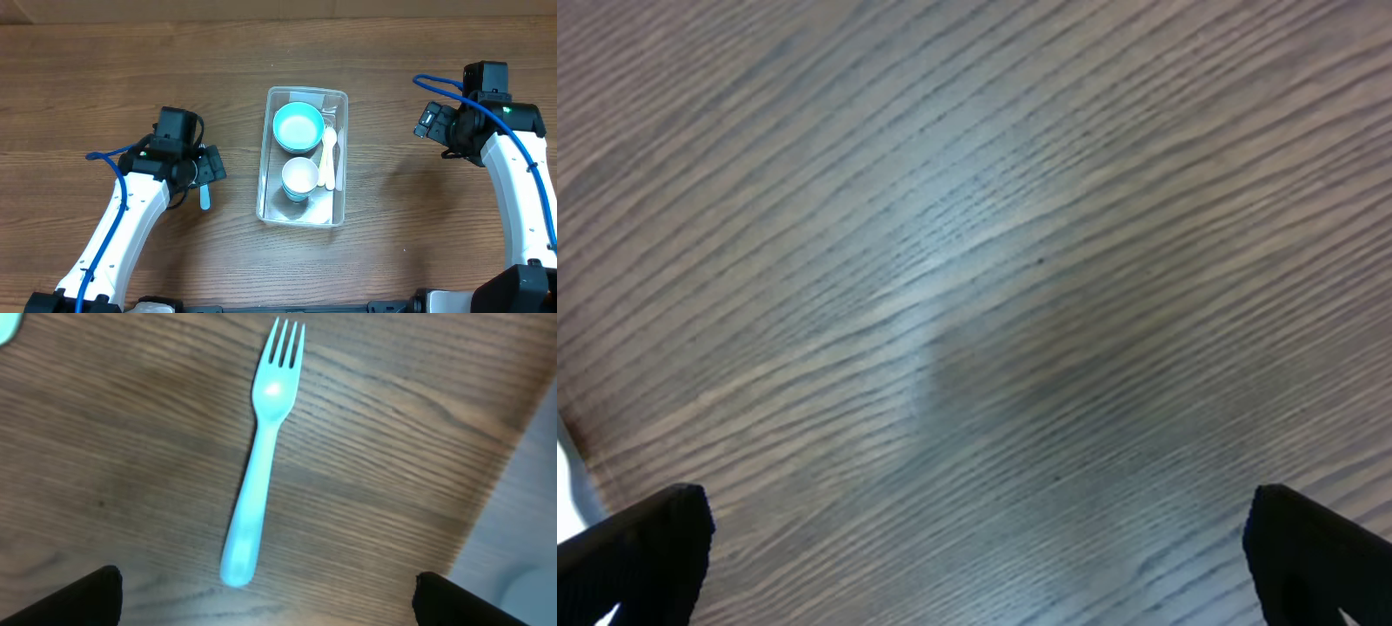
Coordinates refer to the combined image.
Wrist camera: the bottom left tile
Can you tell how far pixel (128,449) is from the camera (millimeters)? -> approx. 178mm
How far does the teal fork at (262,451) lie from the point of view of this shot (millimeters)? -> approx. 180mm
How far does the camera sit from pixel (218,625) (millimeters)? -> approx. 202mm
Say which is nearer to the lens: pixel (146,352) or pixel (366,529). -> pixel (146,352)
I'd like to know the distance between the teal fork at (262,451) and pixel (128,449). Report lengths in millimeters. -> approx. 77mm
